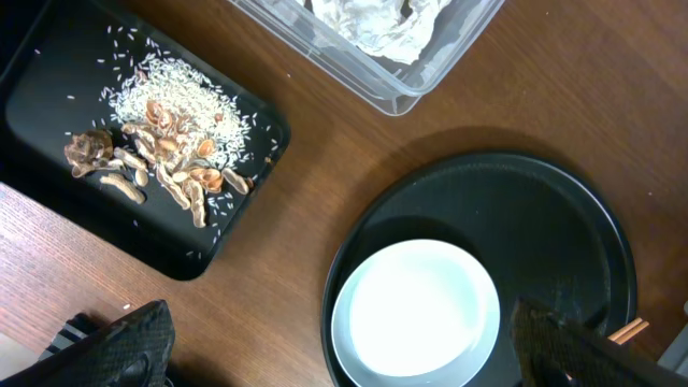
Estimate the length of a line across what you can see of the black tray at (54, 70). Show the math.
Physical size ≈ 19.6 cm
Edges: (75, 222), (182, 48)
Size in pixels = √((182 − 75)² + (222 − 48)²) = 204 px
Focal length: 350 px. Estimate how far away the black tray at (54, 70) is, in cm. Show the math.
Distance from the camera = focal length × physical size / size in pixels = 350 × 19.6 / 204 = 33.6 cm
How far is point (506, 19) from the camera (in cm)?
37.4
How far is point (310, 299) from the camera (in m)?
0.380
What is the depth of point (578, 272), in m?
0.410
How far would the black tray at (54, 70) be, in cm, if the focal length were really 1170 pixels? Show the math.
Distance from the camera = focal length × physical size / size in pixels = 1170 × 19.6 / 204 = 112.4 cm
